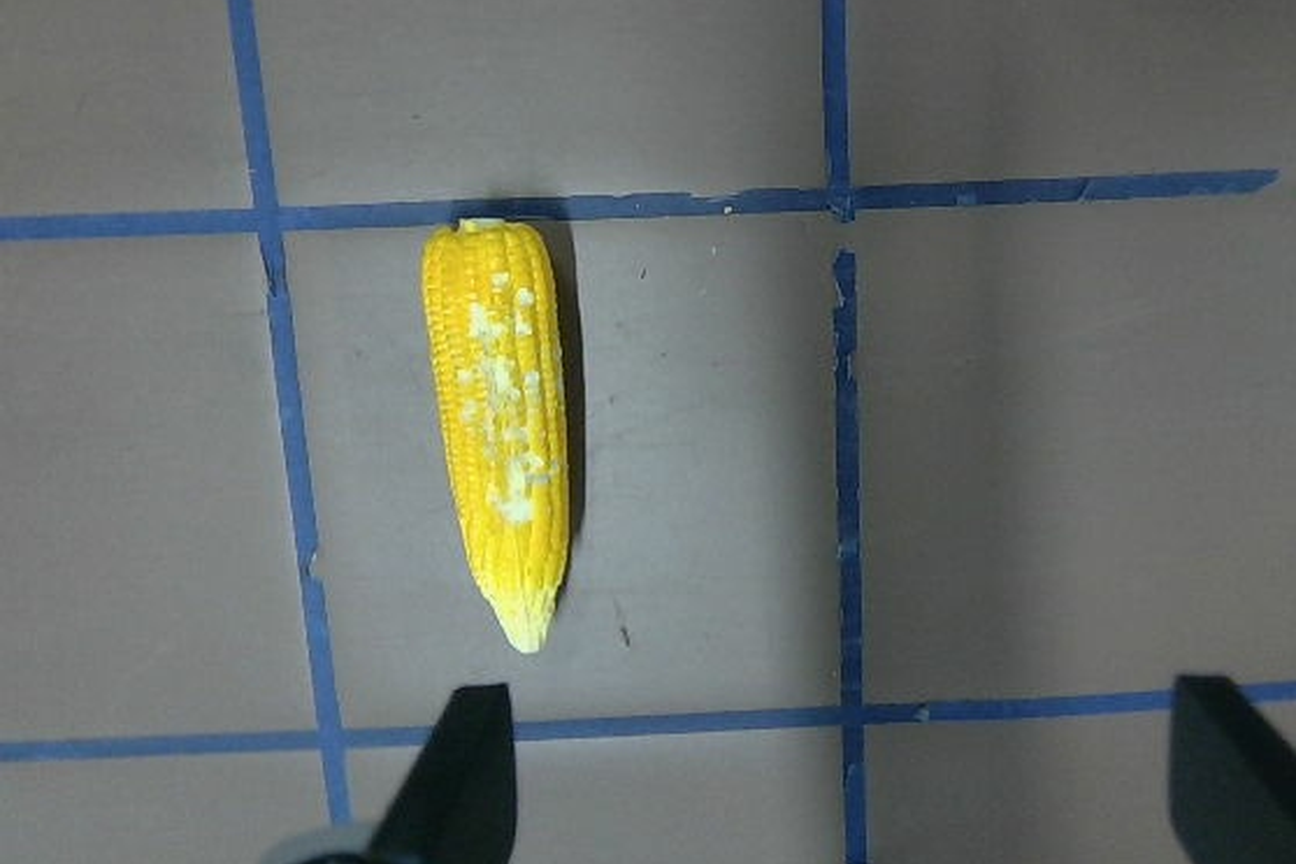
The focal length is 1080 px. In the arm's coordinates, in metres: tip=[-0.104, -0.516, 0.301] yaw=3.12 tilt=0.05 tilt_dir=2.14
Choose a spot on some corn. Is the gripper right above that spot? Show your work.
Corn: at (488, 270)
Going straight down, the gripper lands at: (762, 343)
Error right in the picture ≈ -0.105 m
Error up in the picture ≈ 0.040 m
Picture right, in the arm's axes = (cos(yaw), sin(yaw)) = (cos(3.12), sin(3.12)) = (-1.000, 0.022)
Picture up, in the arm's axes = (-sin(yaw), cos(yaw)) = (-0.022, -1.000)
Move = error right × picture right + error up × picture up = -0.105 × (-1.000, 0.022) + 0.040 × (-0.022, -1.000) = (0.104, -0.042) m
Goal = tip + move = (-0.104, -0.516) + (0.104, -0.042) = (0.000, -0.558) m
Distance to move = √(0.104² + (-0.042)²) = 0.112 m
Lined up (within 0.02 m)? 0.112 ≥ 0.02, so no
